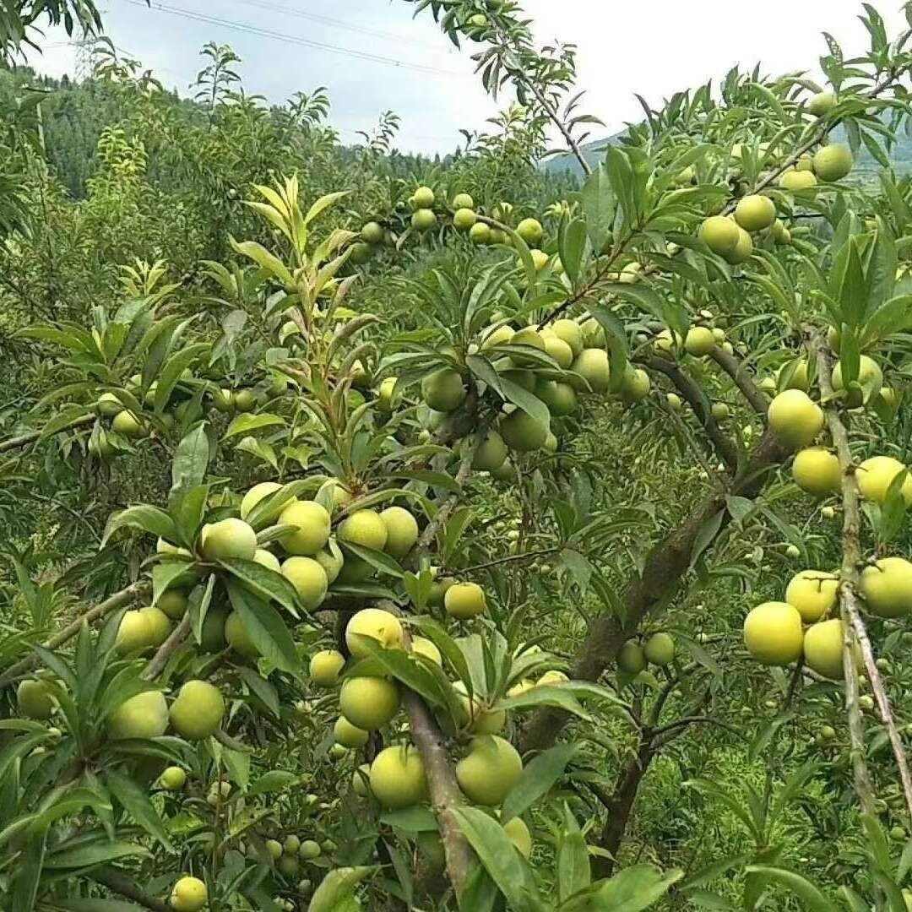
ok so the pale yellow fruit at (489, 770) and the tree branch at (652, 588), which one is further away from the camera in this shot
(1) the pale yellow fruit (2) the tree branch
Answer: 2
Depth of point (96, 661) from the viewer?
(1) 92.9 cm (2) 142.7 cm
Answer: 1
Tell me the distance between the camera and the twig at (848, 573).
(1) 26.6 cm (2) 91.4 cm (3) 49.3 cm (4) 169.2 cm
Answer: 2
